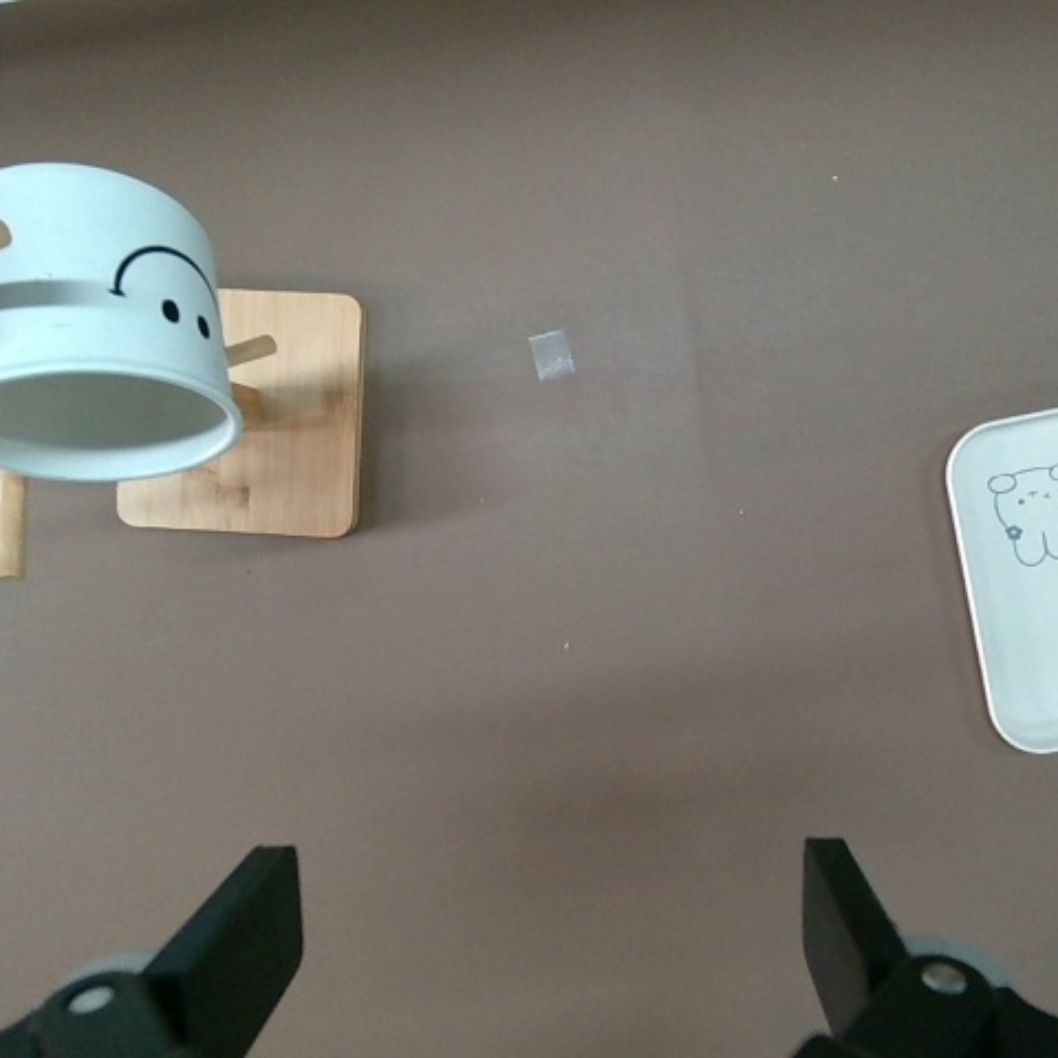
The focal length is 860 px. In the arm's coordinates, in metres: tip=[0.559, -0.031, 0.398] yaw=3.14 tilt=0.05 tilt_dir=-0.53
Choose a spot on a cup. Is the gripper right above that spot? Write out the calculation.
Cup: at (89, 331)
Going straight down, the gripper lands at: (625, 595)
Gap right in the picture: about -0.163 m
Gap up in the picture: about 0.127 m
Picture right, in the arm's axes = (cos(yaw), sin(yaw)) = (cos(3.14), sin(3.14)) = (-1.000, 0.002)
Picture up, in the arm's axes = (-sin(yaw), cos(yaw)) = (-0.002, -1.000)
Move = gap right * picture right + gap up * picture up = -0.163 * (-1.000, 0.002) + 0.127 * (-0.002, -1.000) = (0.163, -0.127) m
New position = tip + move = (0.559, -0.031) + (0.163, -0.127) = (0.722, -0.158) m
Distance to move = sqrt(0.163^2 + (-0.127)^2) = 0.207 m
Lined up (within 0.02 m)? 0.207 >= 0.02, so no
